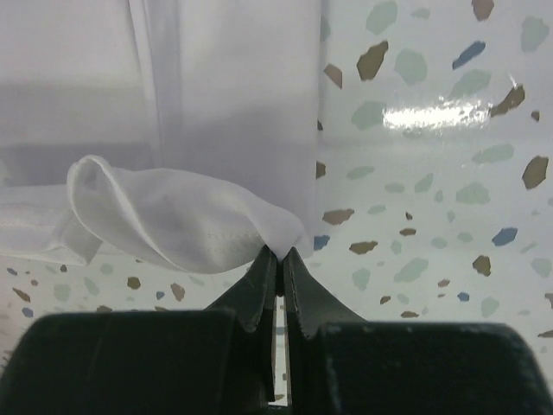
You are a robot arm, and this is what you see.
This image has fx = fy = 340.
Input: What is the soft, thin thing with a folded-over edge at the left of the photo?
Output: It is a piece of fabric, like a cloth or garment.
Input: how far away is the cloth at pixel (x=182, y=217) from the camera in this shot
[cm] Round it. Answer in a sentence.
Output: The depth is 15 centimeters.
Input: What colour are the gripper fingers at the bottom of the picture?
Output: Black
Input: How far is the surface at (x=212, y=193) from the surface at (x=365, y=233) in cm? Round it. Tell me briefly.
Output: Approximately 12 centimeters.
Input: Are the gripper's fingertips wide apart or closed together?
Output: The fingertips are closed together.
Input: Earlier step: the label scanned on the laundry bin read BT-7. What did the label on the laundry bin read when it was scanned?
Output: The laundry bin's label read BT-7.
